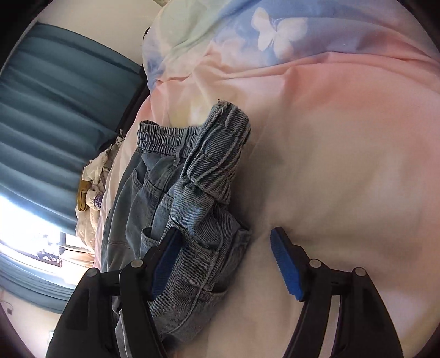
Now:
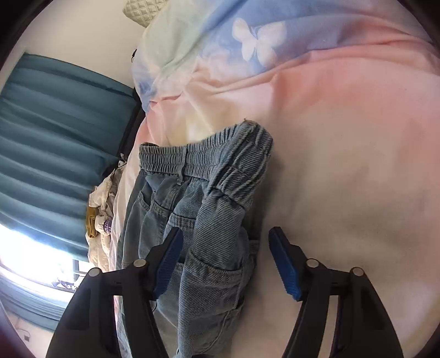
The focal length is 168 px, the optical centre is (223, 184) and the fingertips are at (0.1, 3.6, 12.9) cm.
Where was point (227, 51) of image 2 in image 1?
[243, 39]
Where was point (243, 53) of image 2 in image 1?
[259, 43]
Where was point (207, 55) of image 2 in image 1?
[221, 40]
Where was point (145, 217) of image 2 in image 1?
[137, 195]
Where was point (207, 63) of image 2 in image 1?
[220, 48]
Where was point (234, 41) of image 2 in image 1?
[252, 30]
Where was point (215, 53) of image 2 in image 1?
[230, 40]
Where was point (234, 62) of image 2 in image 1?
[248, 51]
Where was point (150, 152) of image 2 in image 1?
[149, 130]
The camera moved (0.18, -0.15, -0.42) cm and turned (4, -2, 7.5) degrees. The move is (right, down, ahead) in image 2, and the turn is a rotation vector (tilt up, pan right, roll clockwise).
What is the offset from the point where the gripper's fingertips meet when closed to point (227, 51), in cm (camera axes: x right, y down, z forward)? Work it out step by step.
In image 1: (243, 39)
Lens distortion: too large to triangulate
Depth by eye ≈ 16.8 cm
Right of the camera ≈ 0.5 cm
Down from the camera ≈ -17.3 cm
From the fingertips = (right, down, depth) - fingertips = (0.5, -17.3, 16.8) - (0.1, 3.6, 12.9) = (0.4, -20.9, 3.9) cm
Between the fingers? no
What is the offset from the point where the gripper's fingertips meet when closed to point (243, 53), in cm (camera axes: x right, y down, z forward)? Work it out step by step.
In image 1: (259, 43)
Lens distortion: too large to triangulate
Depth by eye ≈ 15.1 cm
Right of the camera ≈ 2.3 cm
Down from the camera ≈ -15.2 cm
From the fingertips = (right, down, depth) - fingertips = (2.3, -15.2, 15.1) - (0.1, 3.6, 12.9) = (2.2, -18.8, 2.2) cm
Between the fingers? no
